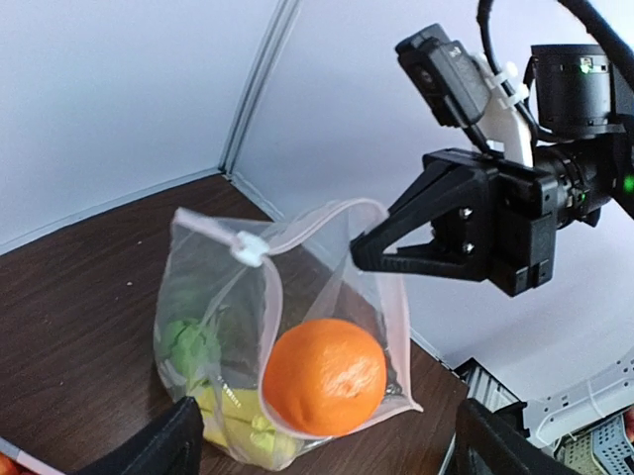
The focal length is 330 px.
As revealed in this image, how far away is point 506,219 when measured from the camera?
6.29 inches

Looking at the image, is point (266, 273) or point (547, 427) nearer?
point (266, 273)

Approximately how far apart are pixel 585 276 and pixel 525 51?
383 millimetres

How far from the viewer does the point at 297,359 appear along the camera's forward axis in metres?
0.171

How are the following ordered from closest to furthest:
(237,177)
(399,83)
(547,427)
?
(547,427), (399,83), (237,177)

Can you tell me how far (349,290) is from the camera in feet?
0.645

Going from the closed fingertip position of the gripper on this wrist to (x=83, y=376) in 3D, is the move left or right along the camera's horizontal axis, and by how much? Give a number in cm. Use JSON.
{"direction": "left", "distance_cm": 29.7}

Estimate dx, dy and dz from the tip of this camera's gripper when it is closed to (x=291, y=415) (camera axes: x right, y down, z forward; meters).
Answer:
(-0.019, 0.039, 0.073)

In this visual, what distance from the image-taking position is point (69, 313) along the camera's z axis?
1.167 ft

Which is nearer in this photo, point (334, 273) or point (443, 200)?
point (443, 200)

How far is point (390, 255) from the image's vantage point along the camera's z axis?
179mm

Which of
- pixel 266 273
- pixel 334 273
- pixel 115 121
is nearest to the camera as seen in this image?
pixel 266 273

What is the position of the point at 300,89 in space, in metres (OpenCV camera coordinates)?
(-0.048, -0.313, 0.608)

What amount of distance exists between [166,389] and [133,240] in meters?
0.262

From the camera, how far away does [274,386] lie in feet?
0.566

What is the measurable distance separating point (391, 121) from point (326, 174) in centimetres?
17.3

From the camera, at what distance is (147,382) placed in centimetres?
35.2

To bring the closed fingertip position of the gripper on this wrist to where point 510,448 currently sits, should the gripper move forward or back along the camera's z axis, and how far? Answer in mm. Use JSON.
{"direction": "back", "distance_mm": 33}

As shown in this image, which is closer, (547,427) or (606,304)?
(547,427)

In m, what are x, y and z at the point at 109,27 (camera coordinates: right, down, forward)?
(-0.295, -0.302, 0.320)

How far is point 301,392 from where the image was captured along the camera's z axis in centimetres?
16.3

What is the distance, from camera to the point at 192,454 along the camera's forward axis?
0.083 meters

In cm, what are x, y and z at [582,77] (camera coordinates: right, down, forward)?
(15.9, -10.5, 14.4)

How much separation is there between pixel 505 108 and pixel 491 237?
7.1cm

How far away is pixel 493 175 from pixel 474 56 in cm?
6.3

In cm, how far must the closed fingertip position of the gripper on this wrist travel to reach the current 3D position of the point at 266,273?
8.0

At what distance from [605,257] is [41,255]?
90.6 cm
